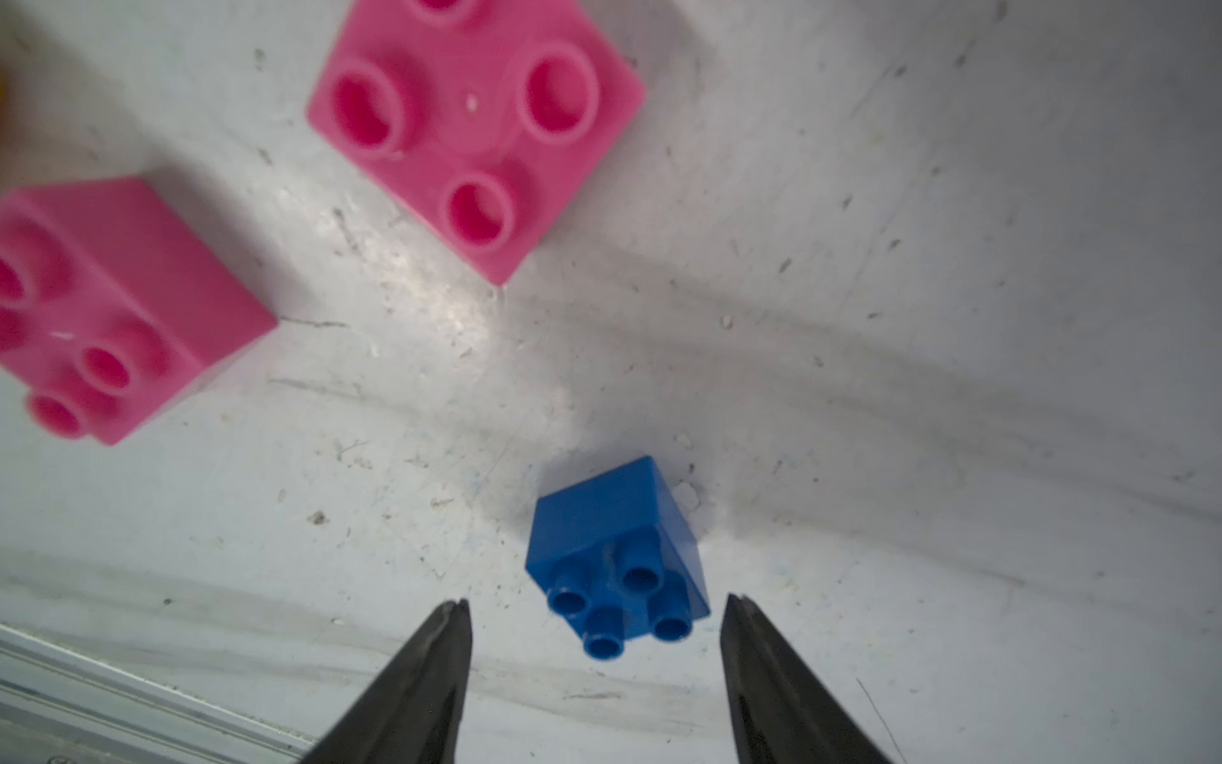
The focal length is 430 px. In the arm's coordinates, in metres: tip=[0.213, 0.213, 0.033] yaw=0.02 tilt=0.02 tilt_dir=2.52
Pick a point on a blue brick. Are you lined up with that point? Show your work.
Blue brick: pixel (613, 555)
Spot straight below the gripper: (596, 626)
Offset right in the image ≈ 0.003 m
Offset up in the image ≈ 0.021 m
Image right, in the arm's axes = (cos(yaw), sin(yaw)) = (cos(0.02), sin(0.02)) = (1.000, 0.020)
Image up, in the arm's axes = (-sin(yaw), cos(yaw)) = (-0.020, 1.000)
Move = offset right · image right + offset up · image up = 0.003 · (1.000, 0.020) + 0.021 · (-0.020, 1.000) = (0.003, 0.021) m
New position = tip + move = (0.213, 0.213) + (0.003, 0.021) = (0.216, 0.234) m
Distance to move = √(0.003² + 0.021²) = 0.021 m
Lined up (within 0.02 m)? 0.021 ≥ 0.02, so no
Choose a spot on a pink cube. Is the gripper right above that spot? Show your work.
Pink cube: pixel (125, 311)
Spot straight below the gripper: (596, 626)
Offset right in the image ≈ -0.074 m
Offset up in the image ≈ 0.067 m
Image right, in the arm's axes = (cos(yaw), sin(yaw)) = (cos(0.02), sin(0.02)) = (1.000, 0.020)
Image up, in the arm's axes = (-sin(yaw), cos(yaw)) = (-0.020, 1.000)
Move = offset right · image right + offset up · image up = -0.074 · (1.000, 0.020) + 0.067 · (-0.020, 1.000) = (-0.075, 0.066) m
New position = tip + move = (0.213, 0.213) + (-0.075, 0.066) = (0.138, 0.279) m
Distance to move = √((-0.075)² + 0.066²) = 0.100 m
Lined up (within 0.02 m)? 0.100 ≥ 0.02, so no
